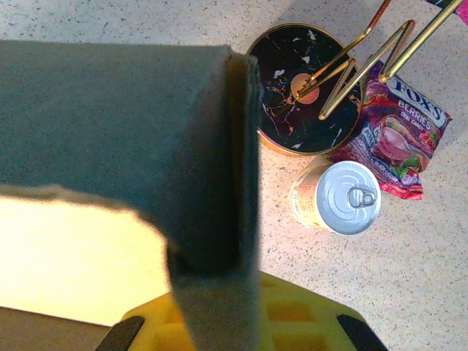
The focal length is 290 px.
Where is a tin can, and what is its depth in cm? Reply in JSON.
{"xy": [335, 197], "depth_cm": 28.4}
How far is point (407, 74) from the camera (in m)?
0.39
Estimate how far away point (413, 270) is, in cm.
37.6
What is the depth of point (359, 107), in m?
0.34
